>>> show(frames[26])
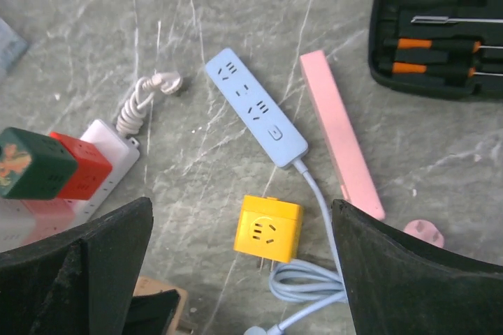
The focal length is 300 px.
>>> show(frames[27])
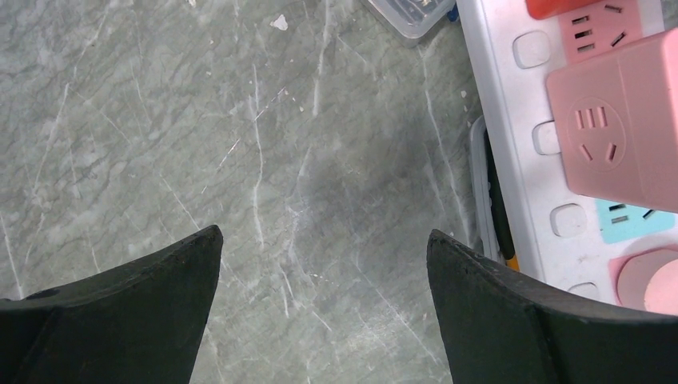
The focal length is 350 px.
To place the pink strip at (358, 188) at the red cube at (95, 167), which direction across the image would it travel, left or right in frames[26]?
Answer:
Left.
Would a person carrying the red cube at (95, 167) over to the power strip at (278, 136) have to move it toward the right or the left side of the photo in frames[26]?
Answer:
Right.
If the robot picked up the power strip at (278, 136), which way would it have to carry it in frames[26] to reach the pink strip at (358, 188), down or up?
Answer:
Down.
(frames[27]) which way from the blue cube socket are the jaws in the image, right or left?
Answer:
Left.
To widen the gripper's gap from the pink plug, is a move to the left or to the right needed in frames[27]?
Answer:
Left.
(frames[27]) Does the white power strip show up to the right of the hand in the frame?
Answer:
Yes.
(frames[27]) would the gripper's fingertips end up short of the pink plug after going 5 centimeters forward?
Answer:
No.
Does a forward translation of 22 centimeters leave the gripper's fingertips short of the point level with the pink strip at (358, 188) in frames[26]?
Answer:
No.
